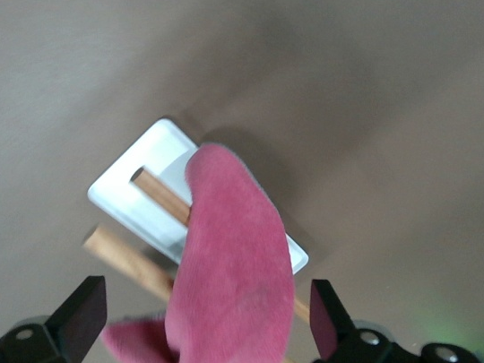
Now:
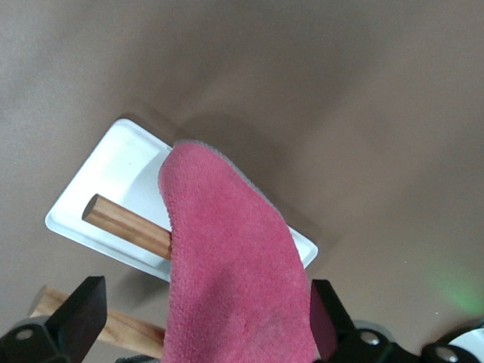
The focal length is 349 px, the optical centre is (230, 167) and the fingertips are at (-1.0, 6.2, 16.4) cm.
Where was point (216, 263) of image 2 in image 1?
[221, 236]
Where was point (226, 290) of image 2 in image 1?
[225, 258]
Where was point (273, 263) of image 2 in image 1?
[266, 248]
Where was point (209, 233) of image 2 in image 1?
[219, 212]
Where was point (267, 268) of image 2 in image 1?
[260, 251]
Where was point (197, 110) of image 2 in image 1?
[224, 121]
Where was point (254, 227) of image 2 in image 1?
[255, 217]
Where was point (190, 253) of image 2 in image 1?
[203, 223]
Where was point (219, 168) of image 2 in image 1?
[234, 166]
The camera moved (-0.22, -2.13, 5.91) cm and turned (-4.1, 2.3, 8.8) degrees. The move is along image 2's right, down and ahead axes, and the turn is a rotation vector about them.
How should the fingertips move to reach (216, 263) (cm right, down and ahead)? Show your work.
Same point in image 1: (221, 236)
Lens distortion: small
Corrected for the turn = (221, 236) rotated by (4.1, -2.3, -8.8) degrees = (216, 212)
Disparity in y = 212 - 263 = -51 px
Pixels from centre = 212 - 167 = 45 px
Depth = (focal length * move down - pixels from centre * move ahead) / disparity = (349 * (-2.13) - 45 * 5.91) / (-51) = (-743.37 - 265.95) / (-51) = -1009.32 / (-51) = 19.8 cm
Right of the camera = (x - centre x) * depth / focal length = (216 - 230) * 19.8 / 349 = -0.8 cm
Down from the camera = (y - centre y) * depth / focal length = (263 - 167) * 19.8 / 349 = 5.4 cm
From the fingertips = (right, down, depth) - fingertips = (-0.8, 5.4, 19.8) - (-1.0, 6.2, 16.4) = (0.2, -0.8, 3.4) cm
Between the fingers? no
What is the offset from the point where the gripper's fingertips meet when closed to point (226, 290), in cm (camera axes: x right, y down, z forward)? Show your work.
Same point in image 1: (225, 258)
Lens distortion: small
Corrected for the turn = (225, 258) rotated by (4.1, -2.3, -8.8) degrees = (223, 233)
Disparity in y = 233 - 290 = -57 px
Pixels from centre = 233 - 167 = 66 px
Depth = (focal length * move down - pixels from centre * move ahead) / disparity = (349 * (-2.13) - 66 * 5.91) / (-57) = (-743.37 - 390.06) / (-57) = -1133.43 / (-57) = 19.9 cm
Right of the camera = (x - centre x) * depth / focal length = (226 - 230) * 19.9 / 349 = -0.2 cm
Down from the camera = (y - centre y) * depth / focal length = (290 - 167) * 19.9 / 349 = 7.0 cm
From the fingertips = (right, down, depth) - fingertips = (-0.2, 7.0, 19.9) - (-1.0, 6.2, 16.4) = (0.8, 0.8, 3.5) cm
Between the fingers? no
